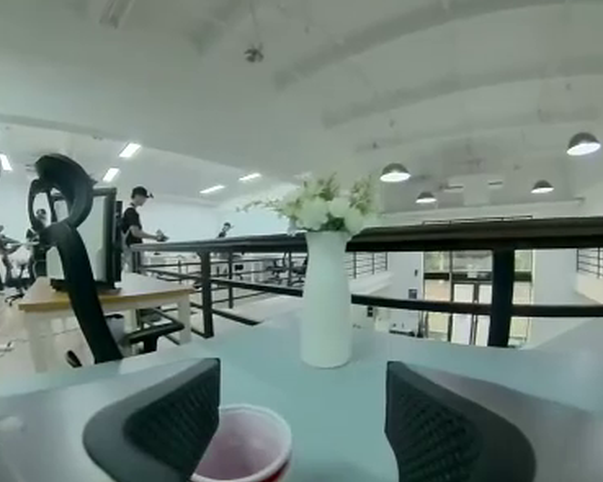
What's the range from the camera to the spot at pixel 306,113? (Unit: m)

4.33 m or so.

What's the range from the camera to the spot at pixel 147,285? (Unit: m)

1.30 m or so.

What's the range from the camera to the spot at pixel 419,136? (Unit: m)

4.53 m or so.

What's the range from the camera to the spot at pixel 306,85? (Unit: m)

3.60 m or so.

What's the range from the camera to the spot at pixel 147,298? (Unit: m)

1.05 m or so.

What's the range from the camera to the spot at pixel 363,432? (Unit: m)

0.24 m or so.

